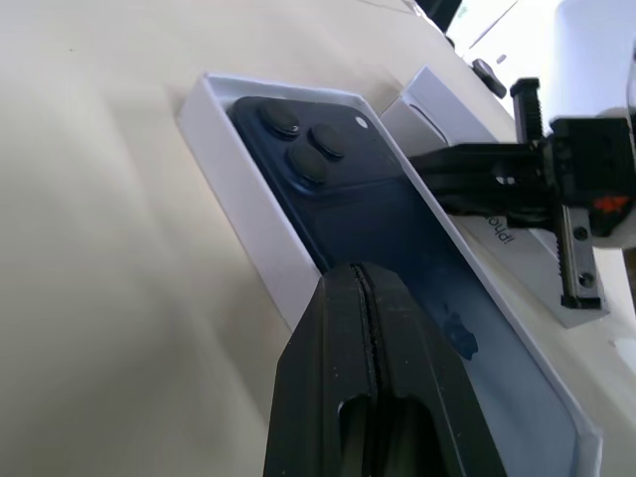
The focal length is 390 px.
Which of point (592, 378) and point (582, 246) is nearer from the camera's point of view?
point (582, 246)

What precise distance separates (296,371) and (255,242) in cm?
6.5

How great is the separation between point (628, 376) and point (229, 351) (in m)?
0.334

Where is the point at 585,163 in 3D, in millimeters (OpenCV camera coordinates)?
(115, -32, 167)

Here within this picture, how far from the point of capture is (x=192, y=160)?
0.141m

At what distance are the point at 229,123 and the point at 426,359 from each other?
0.098 meters

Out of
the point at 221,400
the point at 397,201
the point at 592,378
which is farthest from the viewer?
the point at 592,378

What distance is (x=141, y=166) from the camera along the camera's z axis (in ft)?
0.409

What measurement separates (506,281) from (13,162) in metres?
0.258

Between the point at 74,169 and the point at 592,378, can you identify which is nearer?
the point at 74,169

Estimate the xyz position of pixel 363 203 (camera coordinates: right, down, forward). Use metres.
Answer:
(0.017, -0.013, 0.147)

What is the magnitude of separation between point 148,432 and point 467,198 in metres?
0.169

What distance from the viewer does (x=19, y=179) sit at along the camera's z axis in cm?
9.9

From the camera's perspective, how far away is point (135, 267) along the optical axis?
104 mm

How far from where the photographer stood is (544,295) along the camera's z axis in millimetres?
265

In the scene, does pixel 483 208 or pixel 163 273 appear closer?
pixel 163 273

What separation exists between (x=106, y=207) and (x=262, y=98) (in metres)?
0.069

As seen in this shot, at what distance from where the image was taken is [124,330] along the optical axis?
0.094 metres

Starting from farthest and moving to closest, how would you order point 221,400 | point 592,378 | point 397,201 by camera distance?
point 592,378 → point 397,201 → point 221,400

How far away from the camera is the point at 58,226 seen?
3.89 inches

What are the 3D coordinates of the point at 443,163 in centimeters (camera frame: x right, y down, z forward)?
(6.3, -3.8, 19.7)

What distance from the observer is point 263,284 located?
127 millimetres

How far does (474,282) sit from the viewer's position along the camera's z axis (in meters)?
0.164
